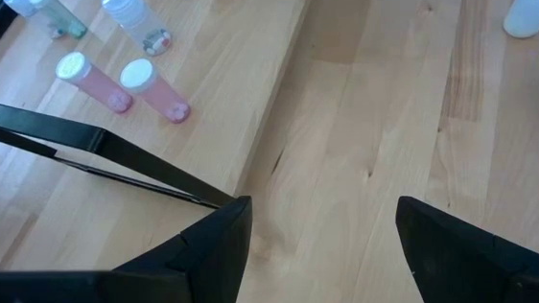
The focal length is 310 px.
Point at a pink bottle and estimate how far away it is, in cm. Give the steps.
Position in the image: (76, 71)
Edge pixels: (89, 94), (102, 72)
Apparent span = sqrt((102 - 89)^2 + (94 - 72)^2) = 26 px
Real span: about 2.3 cm
Distance = focal length * real span / apparent span = 310 * 2.3 / 26 = 27.4 cm
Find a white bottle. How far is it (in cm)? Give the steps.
Position in the image: (125, 5)
Edge pixels: (125, 30), (149, 9)
Apparent span = sqrt((149 - 125)^2 + (30 - 9)^2) = 32 px
Real span: about 3.0 cm
Distance = focal length * real span / apparent span = 310 * 3.0 / 32 = 29.1 cm
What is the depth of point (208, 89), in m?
0.294
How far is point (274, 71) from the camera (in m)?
0.288
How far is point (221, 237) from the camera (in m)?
0.077
